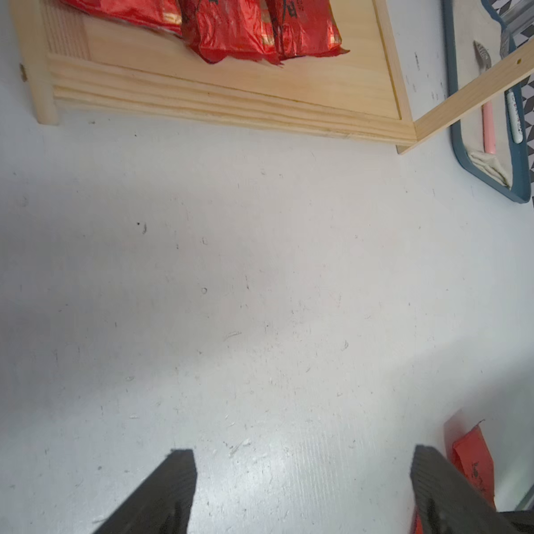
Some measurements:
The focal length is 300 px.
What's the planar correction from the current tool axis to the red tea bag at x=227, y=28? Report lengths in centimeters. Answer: 3.6cm left; 13.5cm up
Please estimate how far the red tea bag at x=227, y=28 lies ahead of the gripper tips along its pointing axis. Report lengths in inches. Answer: around 6.2in
